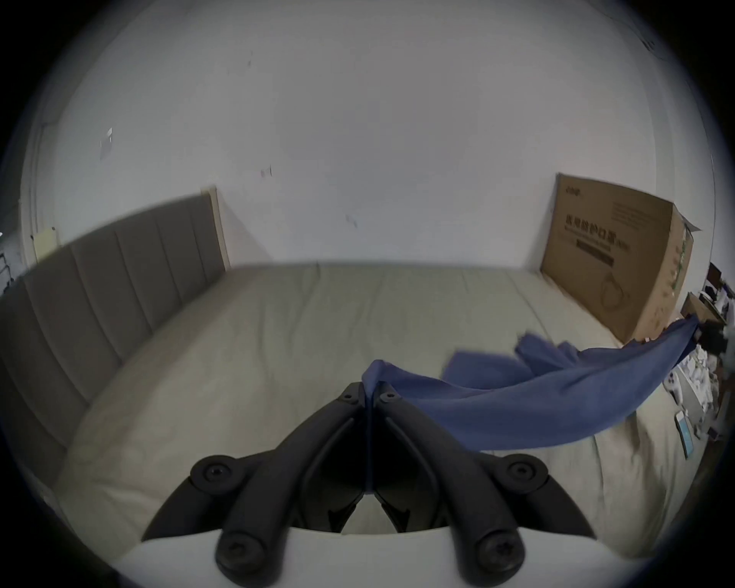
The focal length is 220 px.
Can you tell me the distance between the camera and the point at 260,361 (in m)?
0.383

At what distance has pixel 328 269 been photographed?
2.621ft

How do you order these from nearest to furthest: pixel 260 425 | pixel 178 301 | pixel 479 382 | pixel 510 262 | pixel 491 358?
pixel 260 425
pixel 479 382
pixel 491 358
pixel 178 301
pixel 510 262

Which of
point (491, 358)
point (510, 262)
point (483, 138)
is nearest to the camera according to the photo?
point (491, 358)

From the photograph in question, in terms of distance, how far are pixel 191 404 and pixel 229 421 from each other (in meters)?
0.095

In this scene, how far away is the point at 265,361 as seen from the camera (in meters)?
0.385

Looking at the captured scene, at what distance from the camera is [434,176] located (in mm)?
713

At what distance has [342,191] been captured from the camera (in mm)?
751

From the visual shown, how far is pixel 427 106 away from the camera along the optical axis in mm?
578

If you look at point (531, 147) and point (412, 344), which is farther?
point (531, 147)

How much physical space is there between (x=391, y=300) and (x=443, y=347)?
0.695ft

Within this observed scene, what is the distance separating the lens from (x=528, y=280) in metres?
0.744

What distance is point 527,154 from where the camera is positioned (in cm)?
62.3

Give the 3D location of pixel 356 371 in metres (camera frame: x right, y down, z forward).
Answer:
(-0.020, 0.137, 0.372)

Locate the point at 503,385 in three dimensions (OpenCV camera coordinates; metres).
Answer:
(0.245, 0.164, 0.322)

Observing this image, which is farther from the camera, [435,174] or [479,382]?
[435,174]

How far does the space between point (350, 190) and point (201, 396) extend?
2.531 feet

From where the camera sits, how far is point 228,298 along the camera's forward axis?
1.989 ft

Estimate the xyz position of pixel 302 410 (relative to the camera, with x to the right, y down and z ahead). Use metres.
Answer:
(-0.100, 0.178, 0.297)

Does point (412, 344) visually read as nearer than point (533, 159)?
Yes

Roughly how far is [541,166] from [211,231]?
4.715 feet

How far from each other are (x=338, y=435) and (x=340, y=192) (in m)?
0.817

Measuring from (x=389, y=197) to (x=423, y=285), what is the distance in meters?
0.358
